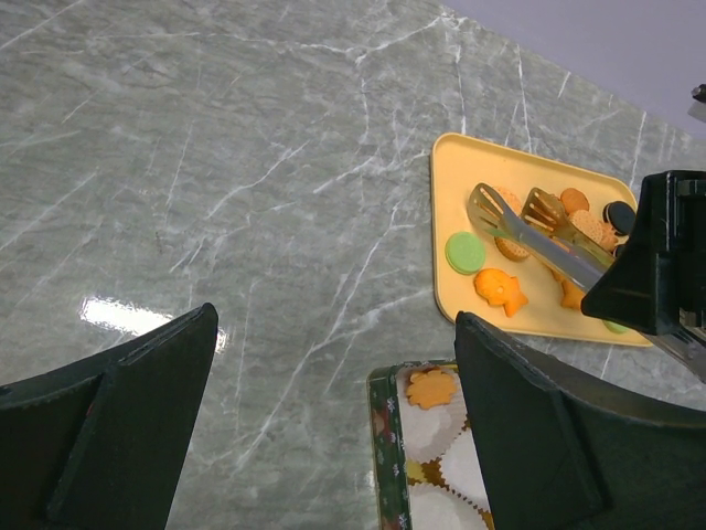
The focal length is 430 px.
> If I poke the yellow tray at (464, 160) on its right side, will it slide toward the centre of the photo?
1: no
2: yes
2
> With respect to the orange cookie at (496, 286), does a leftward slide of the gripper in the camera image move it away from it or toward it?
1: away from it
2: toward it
1
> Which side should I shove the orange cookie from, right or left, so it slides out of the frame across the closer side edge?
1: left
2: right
1
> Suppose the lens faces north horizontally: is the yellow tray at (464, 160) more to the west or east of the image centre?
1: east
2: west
1
